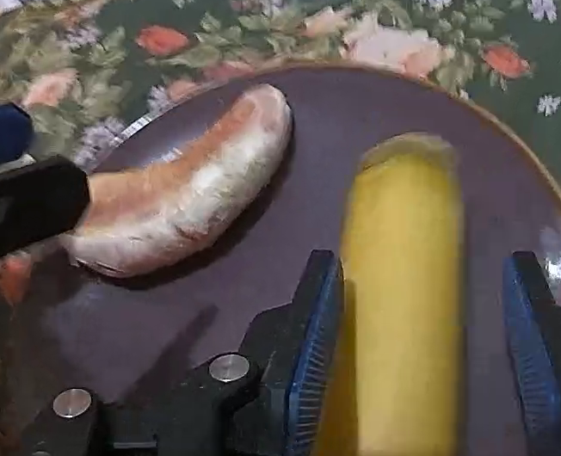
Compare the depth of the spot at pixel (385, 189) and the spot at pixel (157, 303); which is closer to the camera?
the spot at pixel (385, 189)
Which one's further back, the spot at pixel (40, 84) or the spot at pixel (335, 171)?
the spot at pixel (40, 84)
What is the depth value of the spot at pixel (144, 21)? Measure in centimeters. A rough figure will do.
roughly 29 cm
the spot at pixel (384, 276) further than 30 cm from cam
no
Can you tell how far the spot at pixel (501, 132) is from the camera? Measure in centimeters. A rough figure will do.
roughly 16 cm
